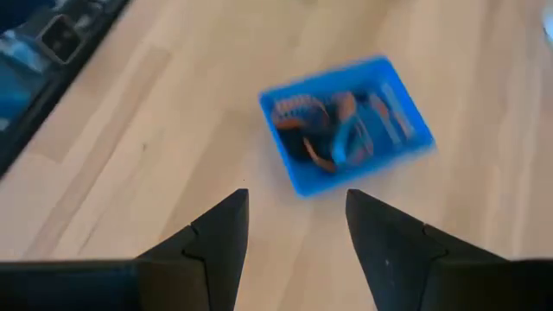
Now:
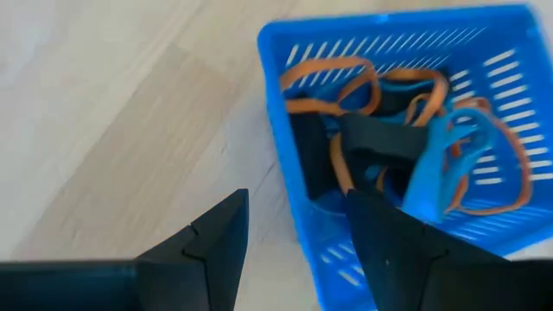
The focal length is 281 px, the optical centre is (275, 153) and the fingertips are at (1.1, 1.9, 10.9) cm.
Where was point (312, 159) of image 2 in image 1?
[295, 145]
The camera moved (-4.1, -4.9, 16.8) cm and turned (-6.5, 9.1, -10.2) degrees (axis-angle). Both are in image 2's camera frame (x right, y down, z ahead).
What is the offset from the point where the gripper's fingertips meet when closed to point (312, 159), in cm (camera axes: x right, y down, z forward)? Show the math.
Match in image 1: (295, 145)
Lens distortion: small
Without the rotation = (295, 145) rotated by (6.5, -9.1, 10.2) degrees = (254, 113)
Disparity in x = 254 − 312 = -58 px
Pixels from centre = 254 − 275 = -21 px
Depth = (focal length × move right − pixels from centre × move ahead) ÷ disparity = (281 × (-4.1) − (-21) × 16.8) ÷ (-58) = (-1152.1 − (-352.8)) ÷ (-58) = -799.3 ÷ (-58) = 13.8 cm
Right of the camera = (x − centre x) × depth ÷ focal length = (312 − 275) × 13.8 ÷ 281 = 1.8 cm
Down from the camera = (y − centre y) × depth ÷ focal length = (159 − 153) × 13.8 ÷ 281 = 0.3 cm
From the fingertips = (right, down, depth) − fingertips = (1.8, 0.3, 13.8) − (1.1, 1.9, 10.9) = (0.7, -1.6, 2.9) cm
Between the fingers? no
